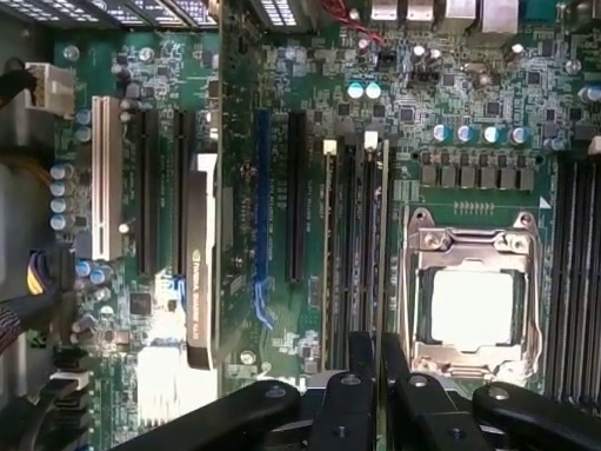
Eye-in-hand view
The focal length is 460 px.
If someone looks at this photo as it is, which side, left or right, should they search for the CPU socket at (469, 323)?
right
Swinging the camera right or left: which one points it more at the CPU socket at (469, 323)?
right
